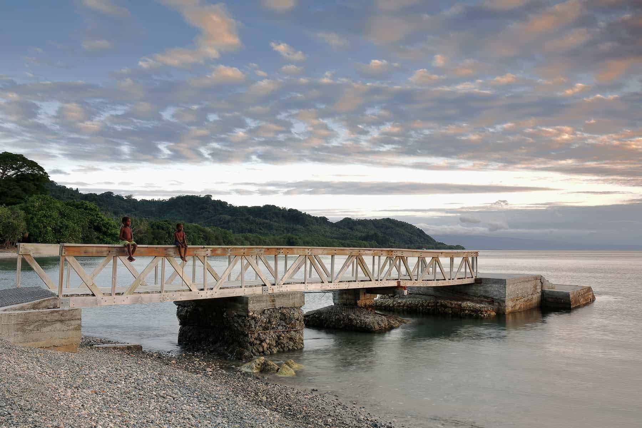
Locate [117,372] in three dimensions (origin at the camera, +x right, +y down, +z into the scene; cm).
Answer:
(-390, 305, 938)

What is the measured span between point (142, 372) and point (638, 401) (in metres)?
12.1

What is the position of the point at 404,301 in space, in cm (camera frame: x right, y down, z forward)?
(464, 486, 2709)

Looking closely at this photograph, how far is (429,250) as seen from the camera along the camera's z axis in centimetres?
2330

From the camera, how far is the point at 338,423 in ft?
30.3

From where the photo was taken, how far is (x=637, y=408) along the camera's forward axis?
12.0m

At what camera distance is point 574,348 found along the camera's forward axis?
61.8 feet

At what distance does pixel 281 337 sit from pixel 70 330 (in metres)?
6.68

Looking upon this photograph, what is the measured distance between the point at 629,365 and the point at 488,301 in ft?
31.8

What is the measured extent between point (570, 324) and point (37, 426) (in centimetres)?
2497

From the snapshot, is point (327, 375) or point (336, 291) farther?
point (336, 291)

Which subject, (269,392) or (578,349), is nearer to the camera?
(269,392)

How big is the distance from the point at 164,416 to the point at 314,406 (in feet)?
12.4

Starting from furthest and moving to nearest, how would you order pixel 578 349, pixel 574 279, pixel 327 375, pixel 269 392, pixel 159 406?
pixel 574 279 > pixel 578 349 > pixel 327 375 > pixel 269 392 > pixel 159 406

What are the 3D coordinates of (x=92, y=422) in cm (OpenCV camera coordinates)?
(-285, 260, 609)

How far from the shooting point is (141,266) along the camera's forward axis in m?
67.6

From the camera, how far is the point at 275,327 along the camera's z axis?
15852 millimetres

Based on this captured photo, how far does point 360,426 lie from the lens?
30.2 feet

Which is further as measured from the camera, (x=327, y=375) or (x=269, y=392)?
(x=327, y=375)

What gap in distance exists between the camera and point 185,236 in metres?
13.5

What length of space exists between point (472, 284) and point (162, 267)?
18.1m

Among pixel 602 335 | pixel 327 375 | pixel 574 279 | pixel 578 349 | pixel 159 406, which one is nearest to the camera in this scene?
pixel 159 406

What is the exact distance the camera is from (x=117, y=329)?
19828 millimetres
